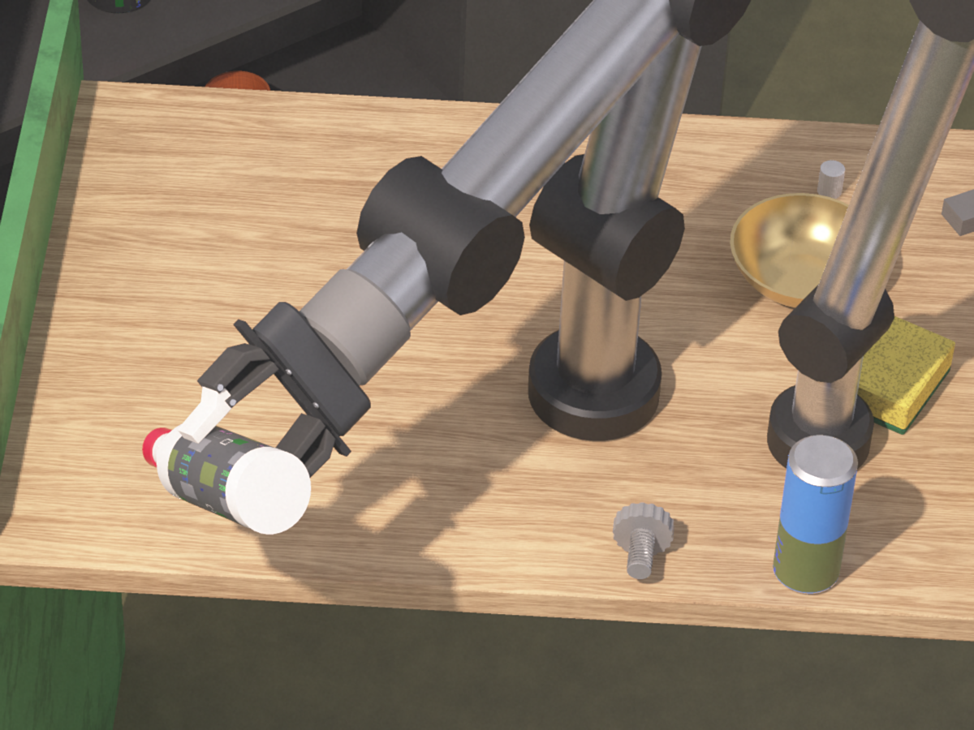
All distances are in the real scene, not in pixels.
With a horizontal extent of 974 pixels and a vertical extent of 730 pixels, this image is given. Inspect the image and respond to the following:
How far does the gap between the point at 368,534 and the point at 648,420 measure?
261 mm

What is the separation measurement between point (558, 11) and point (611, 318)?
4.875 feet

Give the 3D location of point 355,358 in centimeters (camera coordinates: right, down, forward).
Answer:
(-9.3, -0.4, 232.6)

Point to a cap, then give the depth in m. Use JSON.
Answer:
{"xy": [831, 179], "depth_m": 2.880}

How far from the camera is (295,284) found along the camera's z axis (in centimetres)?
280.1

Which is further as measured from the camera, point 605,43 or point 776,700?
point 776,700

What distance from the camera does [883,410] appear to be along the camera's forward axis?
2692 millimetres

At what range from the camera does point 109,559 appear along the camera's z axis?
2.579m

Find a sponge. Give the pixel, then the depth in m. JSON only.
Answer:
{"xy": [903, 373], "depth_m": 2.701}

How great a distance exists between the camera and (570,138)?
2396 millimetres

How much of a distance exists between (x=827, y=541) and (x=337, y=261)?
539 millimetres

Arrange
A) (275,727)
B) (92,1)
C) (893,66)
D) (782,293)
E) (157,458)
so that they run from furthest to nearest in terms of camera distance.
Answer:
(893,66) → (92,1) → (275,727) → (782,293) → (157,458)

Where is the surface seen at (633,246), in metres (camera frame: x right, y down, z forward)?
(0.113, -0.092, 2.532)

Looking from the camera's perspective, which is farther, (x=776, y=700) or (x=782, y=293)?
(x=776, y=700)

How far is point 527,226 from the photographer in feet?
9.385

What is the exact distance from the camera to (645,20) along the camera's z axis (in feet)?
7.908

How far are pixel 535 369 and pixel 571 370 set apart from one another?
0.127ft

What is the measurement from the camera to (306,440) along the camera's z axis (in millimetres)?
2339

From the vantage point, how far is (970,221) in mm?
2861
